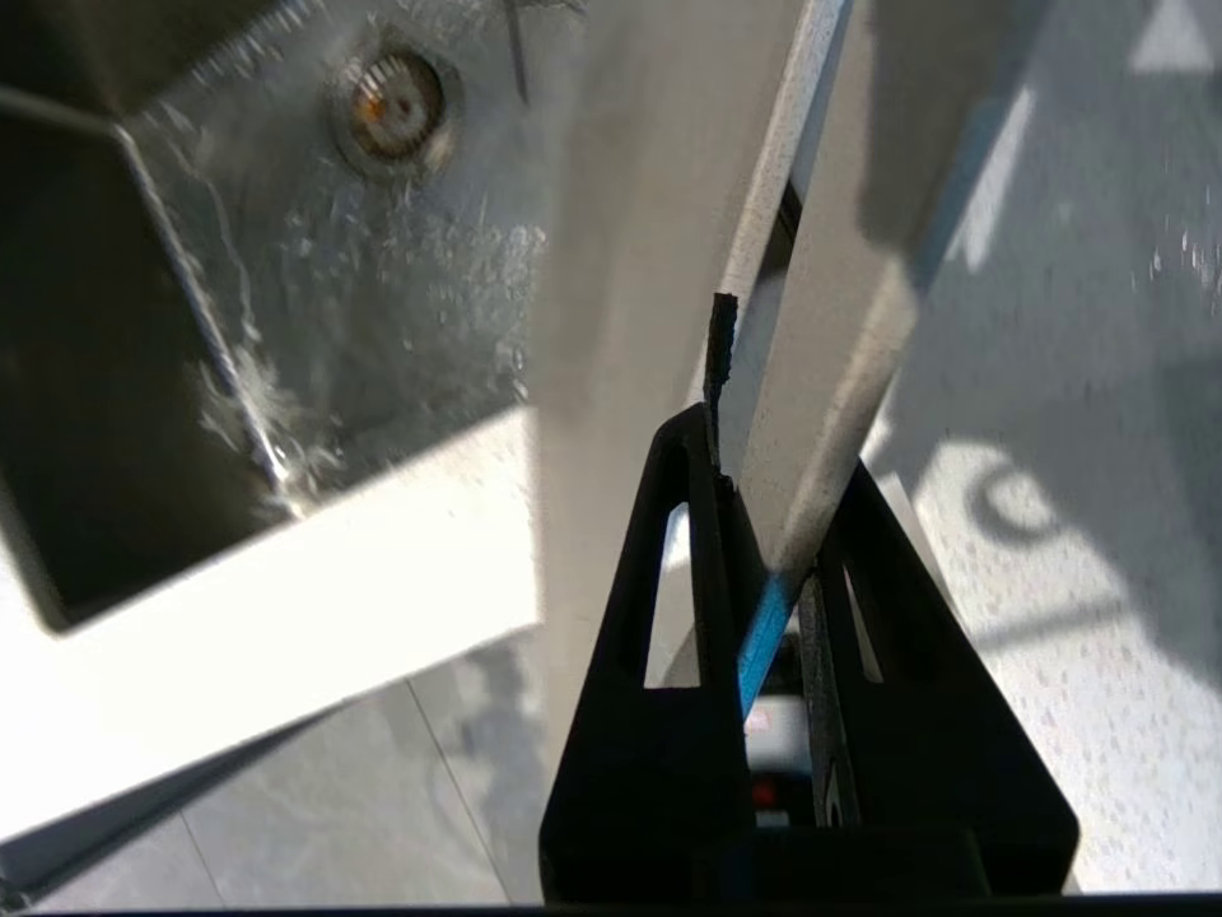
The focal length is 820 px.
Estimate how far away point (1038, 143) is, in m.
0.330
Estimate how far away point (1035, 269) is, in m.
0.335
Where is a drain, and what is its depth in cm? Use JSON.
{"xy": [396, 97], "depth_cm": 68.7}
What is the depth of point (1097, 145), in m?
0.324
